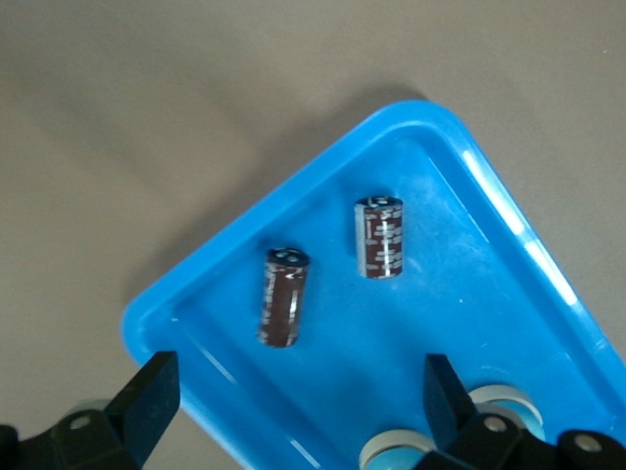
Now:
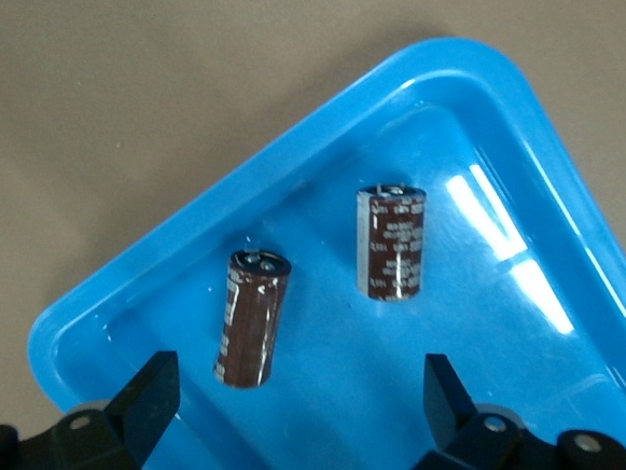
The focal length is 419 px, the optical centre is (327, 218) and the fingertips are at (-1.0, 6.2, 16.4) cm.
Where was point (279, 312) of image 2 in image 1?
[302, 291]
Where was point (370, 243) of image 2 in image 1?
[365, 239]
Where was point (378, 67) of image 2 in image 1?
[364, 122]
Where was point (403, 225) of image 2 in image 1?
[388, 226]
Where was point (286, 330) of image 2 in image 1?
[308, 304]
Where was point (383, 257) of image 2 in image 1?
[375, 249]
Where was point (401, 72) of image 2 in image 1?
[379, 124]
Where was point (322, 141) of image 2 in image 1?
[328, 172]
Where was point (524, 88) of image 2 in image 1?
[464, 131]
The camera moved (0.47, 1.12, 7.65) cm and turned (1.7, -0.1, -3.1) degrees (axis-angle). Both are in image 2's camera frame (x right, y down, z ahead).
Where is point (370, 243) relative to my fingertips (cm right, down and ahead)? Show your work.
Match in image 1: (365, 239)
Lens distortion: small
Corrected for the turn = (365, 239) rotated by (-1.7, 0.1, 3.1) degrees = (364, 254)
Parallax in y = 254 - 243 = 11 px
Pixels from centre = 254 - 218 = 36 px
Depth = (focal length * move down - pixels from centre * move ahead) / parallax = (419 * 1.12 - 36 * 7.65) / 11 = (469.28 - 275.4) / 11 = 193.88 / 11 = 17.6 cm
Right of the camera = (x - centre x) * depth / focal length = (370 - 327) * 17.6 / 419 = 1.8 cm
Down from the camera = (y - centre y) * depth / focal length = (243 - 218) * 17.6 / 419 = 1.1 cm
Offset = (right, down, depth) - fingertips = (1.8, 1.1, 17.6) - (-1.0, 6.2, 16.4) = (2.8, -5.1, 1.2) cm
Between the fingers? no
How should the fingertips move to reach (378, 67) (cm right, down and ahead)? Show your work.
Match in image 1: (364, 122)
Lens distortion: small
Corrected for the turn = (364, 122) rotated by (-1.7, 0.1, 3.1) degrees = (369, 137)
Parallax in y = 137 - 67 = 70 px
Pixels from centre = 137 - 218 = -81 px
Depth = (focal length * move down - pixels from centre * move ahead) / parallax = (419 * 1.12 - (-81) * 7.65) / 70 = (469.28 - (-619.65)) / 70 = 1088.93 / 70 = 15.6 cm
Right of the camera = (x - centre x) * depth / focal length = (378 - 327) * 15.6 / 419 = 1.9 cm
Down from the camera = (y - centre y) * depth / focal length = (67 - 218) * 15.6 / 419 = -5.6 cm
Offset = (right, down, depth) - fingertips = (1.9, -5.6, 15.6) - (-1.0, 6.2, 16.4) = (2.9, -11.8, -0.8) cm
Between the fingers? no
